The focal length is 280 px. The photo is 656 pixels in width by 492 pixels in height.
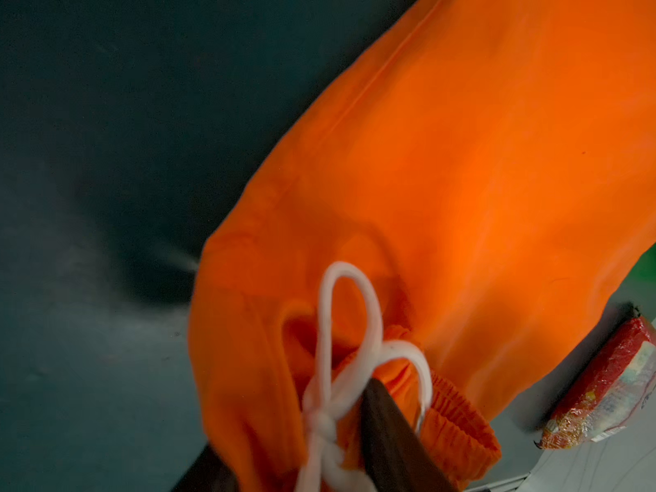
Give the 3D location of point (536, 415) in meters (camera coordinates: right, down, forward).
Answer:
(0.282, 0.216, 0.392)

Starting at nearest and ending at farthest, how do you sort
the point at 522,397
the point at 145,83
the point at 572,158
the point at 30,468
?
the point at 145,83 < the point at 30,468 < the point at 572,158 < the point at 522,397

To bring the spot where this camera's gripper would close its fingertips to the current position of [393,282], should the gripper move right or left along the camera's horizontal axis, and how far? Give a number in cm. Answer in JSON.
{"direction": "right", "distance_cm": 3.3}

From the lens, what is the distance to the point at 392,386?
116 millimetres

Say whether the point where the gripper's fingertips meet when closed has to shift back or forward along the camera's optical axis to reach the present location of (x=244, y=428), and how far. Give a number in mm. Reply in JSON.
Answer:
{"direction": "back", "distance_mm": 27}

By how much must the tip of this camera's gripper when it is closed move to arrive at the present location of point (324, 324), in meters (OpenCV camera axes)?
(0.003, -0.024, -0.002)

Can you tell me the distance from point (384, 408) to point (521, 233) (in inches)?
5.14

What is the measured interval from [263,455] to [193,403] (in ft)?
0.233

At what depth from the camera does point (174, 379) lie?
4.31 inches

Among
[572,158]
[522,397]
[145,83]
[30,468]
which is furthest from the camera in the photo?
[522,397]

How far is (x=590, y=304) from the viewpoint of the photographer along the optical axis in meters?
0.233

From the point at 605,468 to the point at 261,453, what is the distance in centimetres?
76.3

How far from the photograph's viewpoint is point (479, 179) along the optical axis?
0.118m

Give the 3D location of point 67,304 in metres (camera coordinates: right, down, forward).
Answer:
(-0.080, 0.017, 0.081)

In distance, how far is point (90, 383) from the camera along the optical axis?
95mm

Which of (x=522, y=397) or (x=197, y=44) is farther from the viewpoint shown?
(x=522, y=397)

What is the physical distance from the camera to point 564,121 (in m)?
0.133

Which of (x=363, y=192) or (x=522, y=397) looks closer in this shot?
(x=363, y=192)

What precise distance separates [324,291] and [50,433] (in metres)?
0.110

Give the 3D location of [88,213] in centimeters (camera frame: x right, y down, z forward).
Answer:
(-6.8, -0.9, 7.4)

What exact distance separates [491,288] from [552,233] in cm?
5.0

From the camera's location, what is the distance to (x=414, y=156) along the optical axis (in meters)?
0.104

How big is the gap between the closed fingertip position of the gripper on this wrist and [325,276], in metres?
0.039

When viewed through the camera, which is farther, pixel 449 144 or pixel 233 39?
pixel 449 144

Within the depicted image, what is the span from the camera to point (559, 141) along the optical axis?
0.138 metres

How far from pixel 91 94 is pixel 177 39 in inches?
0.99

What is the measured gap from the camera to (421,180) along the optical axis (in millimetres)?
109
